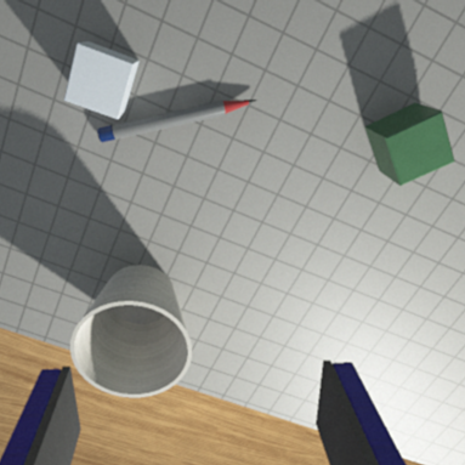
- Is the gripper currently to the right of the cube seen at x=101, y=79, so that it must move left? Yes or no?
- Yes.
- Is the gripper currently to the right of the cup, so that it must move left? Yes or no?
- Yes.
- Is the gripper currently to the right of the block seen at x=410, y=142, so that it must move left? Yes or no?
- No.
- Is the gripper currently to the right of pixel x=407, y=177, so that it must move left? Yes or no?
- No.
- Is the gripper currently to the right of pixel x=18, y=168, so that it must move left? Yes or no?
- Yes.
